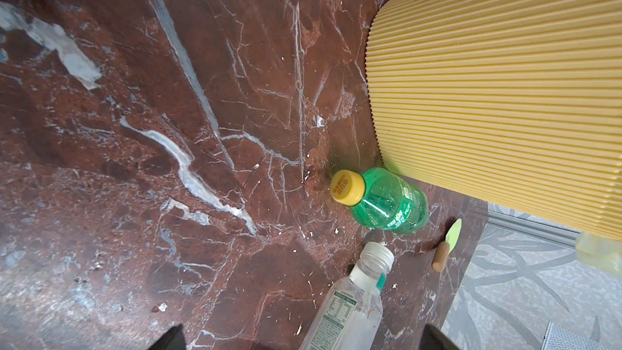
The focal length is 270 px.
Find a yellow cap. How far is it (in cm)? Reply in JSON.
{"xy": [347, 185], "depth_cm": 24.7}
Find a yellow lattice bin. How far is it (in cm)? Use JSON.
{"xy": [526, 51], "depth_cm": 18.3}
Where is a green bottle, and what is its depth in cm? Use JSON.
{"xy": [389, 203], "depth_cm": 26.8}
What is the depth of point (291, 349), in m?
0.307
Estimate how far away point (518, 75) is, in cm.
19.0
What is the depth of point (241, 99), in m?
0.201
